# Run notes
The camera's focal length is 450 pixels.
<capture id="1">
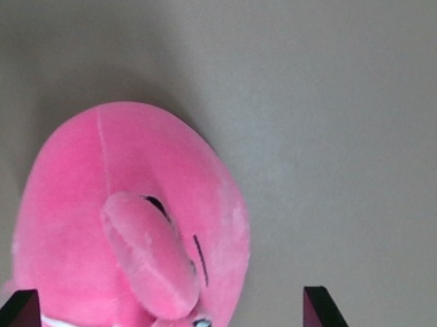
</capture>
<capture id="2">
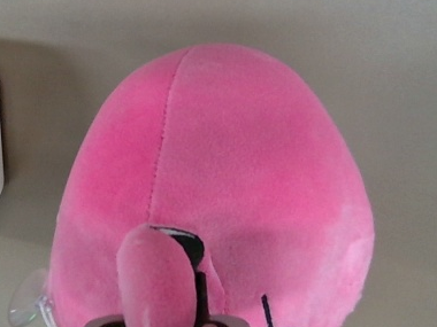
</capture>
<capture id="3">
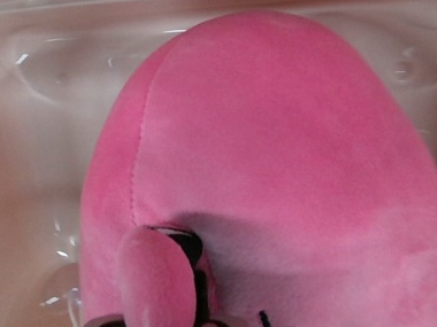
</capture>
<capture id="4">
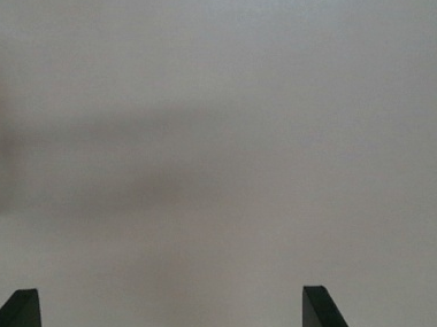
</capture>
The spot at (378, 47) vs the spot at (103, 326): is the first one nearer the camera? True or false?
true

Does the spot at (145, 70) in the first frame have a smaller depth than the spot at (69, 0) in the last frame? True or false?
true

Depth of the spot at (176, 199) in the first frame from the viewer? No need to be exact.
242 mm

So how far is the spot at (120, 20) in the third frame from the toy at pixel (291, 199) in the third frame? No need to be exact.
153 mm

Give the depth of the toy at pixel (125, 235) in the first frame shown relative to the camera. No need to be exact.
205 mm

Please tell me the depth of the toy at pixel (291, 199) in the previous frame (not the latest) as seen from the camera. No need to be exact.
164 mm

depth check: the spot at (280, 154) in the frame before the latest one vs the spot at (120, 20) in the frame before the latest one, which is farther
the spot at (120, 20) in the frame before the latest one

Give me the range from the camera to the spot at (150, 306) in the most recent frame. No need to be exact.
696 mm

